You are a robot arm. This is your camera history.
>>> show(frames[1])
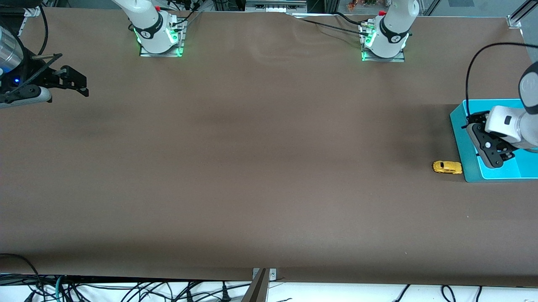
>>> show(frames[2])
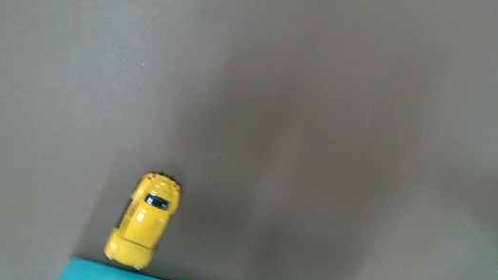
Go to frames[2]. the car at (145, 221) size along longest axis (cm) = 10.3
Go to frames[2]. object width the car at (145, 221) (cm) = 4.5
